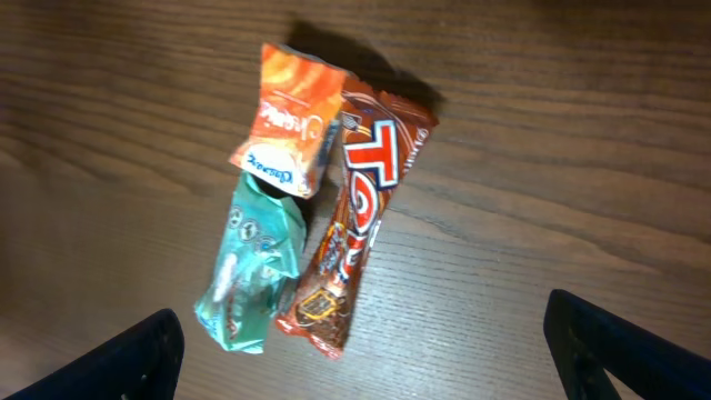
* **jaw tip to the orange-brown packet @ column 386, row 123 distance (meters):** 0.113
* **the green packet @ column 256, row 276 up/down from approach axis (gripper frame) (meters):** down by 0.057
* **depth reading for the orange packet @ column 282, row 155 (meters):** 0.191
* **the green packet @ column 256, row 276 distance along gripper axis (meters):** 0.100
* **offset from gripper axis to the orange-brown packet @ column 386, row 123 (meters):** right by 0.016 and up by 0.030
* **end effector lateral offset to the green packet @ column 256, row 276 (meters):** left by 0.057
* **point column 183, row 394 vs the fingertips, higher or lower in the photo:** lower
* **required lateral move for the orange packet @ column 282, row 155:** left
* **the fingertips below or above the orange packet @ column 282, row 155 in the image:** below
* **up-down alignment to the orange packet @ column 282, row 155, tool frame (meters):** up by 0.013
